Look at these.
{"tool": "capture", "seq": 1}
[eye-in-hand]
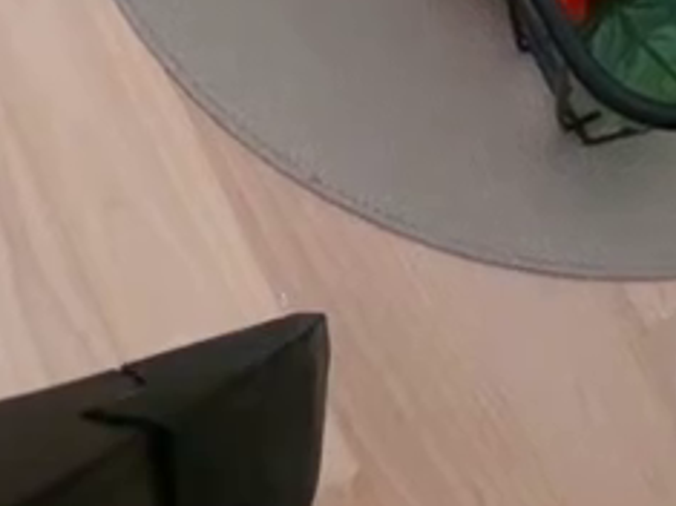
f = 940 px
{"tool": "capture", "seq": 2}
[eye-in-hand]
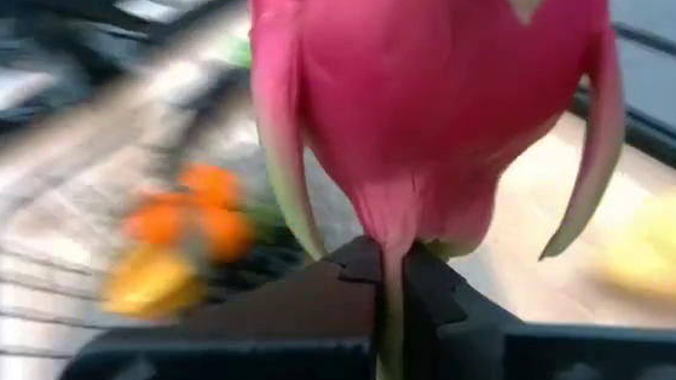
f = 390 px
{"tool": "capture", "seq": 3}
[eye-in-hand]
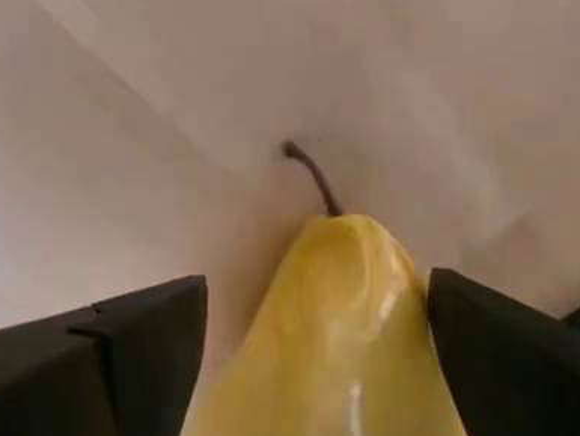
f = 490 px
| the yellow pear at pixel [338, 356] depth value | 103 mm |
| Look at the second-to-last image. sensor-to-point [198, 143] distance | 476 mm |
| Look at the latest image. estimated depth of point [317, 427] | 103 mm |
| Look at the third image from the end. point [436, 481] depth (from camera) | 274 mm |
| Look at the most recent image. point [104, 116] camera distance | 104 mm |
